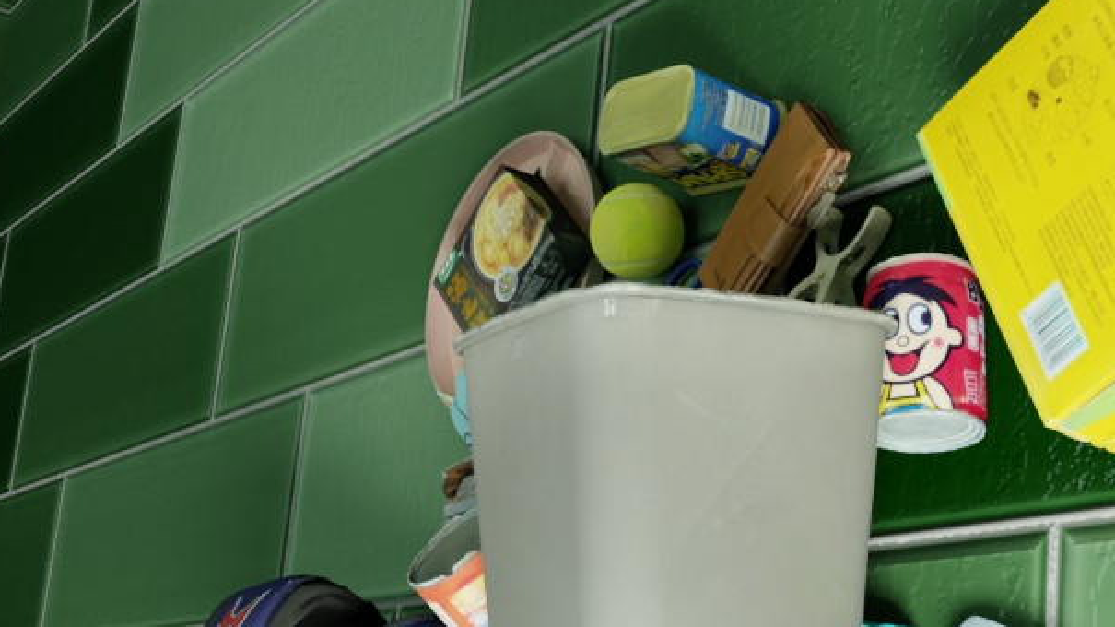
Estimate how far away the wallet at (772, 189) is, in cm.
105.7
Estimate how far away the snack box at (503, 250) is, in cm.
126.2
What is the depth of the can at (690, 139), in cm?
112.1
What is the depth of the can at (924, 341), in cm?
91.9
